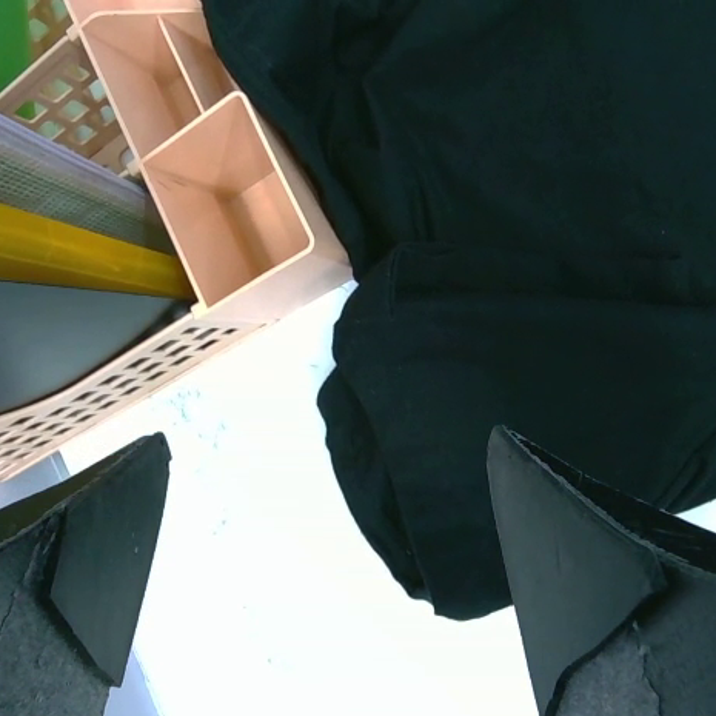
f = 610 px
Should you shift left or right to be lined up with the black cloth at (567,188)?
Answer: right
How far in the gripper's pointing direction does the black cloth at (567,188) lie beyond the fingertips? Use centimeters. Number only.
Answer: 18.9
